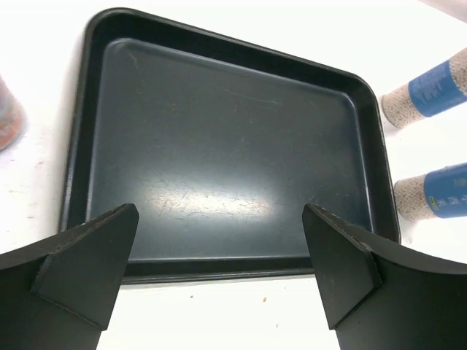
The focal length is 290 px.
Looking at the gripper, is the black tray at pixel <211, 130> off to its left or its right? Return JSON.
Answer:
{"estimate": "left"}
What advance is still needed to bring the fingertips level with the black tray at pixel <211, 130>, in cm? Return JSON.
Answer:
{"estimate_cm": 13.9}
